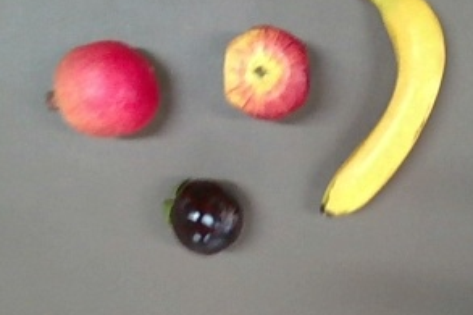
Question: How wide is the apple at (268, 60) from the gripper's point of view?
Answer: Somewhere near 6.0 cm.

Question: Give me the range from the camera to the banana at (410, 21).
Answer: Depth: 46.8 cm.

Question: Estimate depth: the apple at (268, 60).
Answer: Approximately 45.3 cm.

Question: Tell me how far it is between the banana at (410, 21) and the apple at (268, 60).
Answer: Roughly 11.2 cm in a straight line.

